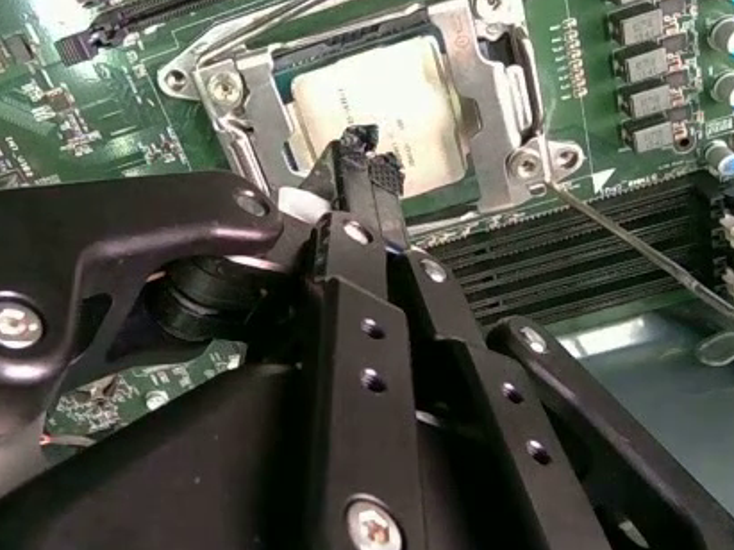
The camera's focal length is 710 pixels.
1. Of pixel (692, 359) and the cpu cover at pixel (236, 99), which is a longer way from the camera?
pixel (692, 359)
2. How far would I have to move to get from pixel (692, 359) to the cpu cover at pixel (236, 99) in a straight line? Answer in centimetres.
~16 centimetres
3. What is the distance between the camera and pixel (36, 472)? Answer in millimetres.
~67 millimetres
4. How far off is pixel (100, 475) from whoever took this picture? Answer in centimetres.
~6 centimetres
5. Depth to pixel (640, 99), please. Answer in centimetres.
~19 centimetres
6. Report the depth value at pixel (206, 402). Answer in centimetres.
~8 centimetres
